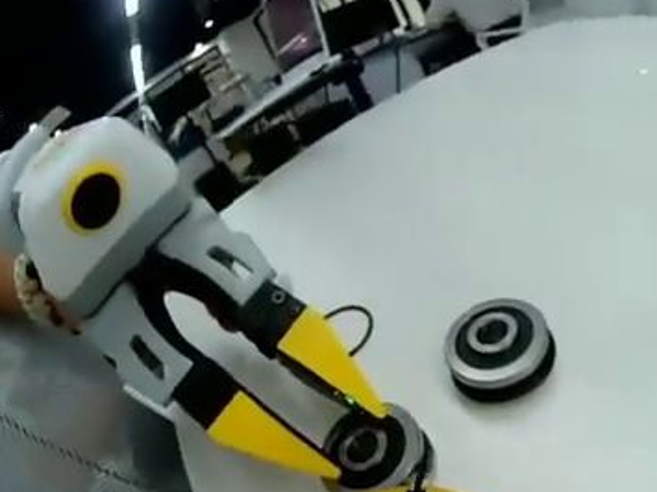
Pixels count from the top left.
further back: the surface at (x=441, y=387) or the surface at (x=167, y=126)	the surface at (x=167, y=126)
camera range to the surface at (x=223, y=49)	190.5 in
spatial distance the surface at (x=223, y=49) to the surface at (x=643, y=346)	225.7 in
the surface at (x=398, y=296) depth	8.6 in
camera-to-surface at (x=643, y=346) distance	4.4 in
